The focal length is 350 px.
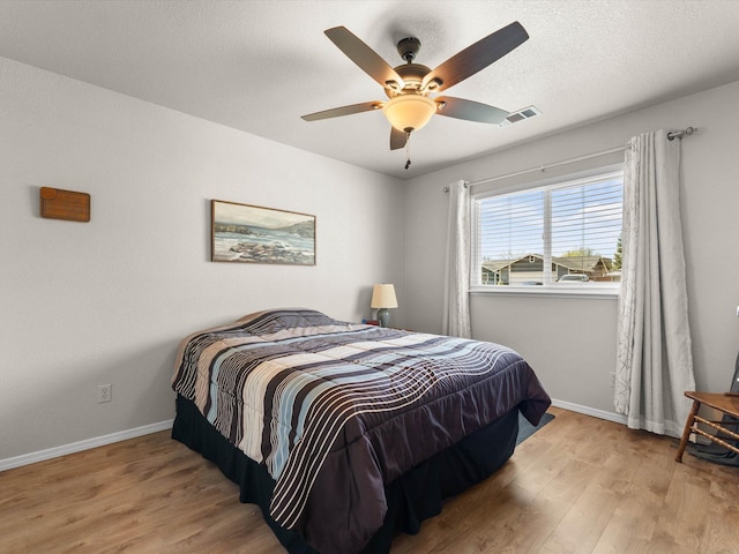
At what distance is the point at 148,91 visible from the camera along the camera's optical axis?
8.18 feet

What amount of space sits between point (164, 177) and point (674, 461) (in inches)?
159

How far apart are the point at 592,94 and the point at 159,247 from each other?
3.37 m

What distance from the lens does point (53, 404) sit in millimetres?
2277

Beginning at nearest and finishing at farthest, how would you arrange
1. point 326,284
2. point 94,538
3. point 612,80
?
point 94,538 → point 612,80 → point 326,284

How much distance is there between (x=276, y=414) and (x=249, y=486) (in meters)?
0.54

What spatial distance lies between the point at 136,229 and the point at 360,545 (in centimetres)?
253

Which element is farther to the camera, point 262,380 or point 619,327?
point 619,327

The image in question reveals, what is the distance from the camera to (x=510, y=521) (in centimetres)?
167

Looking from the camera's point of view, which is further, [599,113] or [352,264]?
[352,264]

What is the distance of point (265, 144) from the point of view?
3275mm

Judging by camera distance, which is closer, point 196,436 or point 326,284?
point 196,436

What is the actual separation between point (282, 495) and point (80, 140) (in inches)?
103

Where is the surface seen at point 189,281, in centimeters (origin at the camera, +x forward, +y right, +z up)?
(284, -145, -3)

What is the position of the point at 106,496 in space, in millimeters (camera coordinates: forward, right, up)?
(1854, -1384, -1159)

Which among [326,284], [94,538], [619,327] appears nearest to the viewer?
[94,538]

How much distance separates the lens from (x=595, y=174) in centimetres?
306

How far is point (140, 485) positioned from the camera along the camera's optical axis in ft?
6.42

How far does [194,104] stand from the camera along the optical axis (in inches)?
105

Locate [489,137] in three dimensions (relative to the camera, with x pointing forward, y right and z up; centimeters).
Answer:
(326, 111, 129)

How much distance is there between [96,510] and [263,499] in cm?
87

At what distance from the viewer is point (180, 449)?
2.40m

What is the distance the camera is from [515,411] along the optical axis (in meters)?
2.24
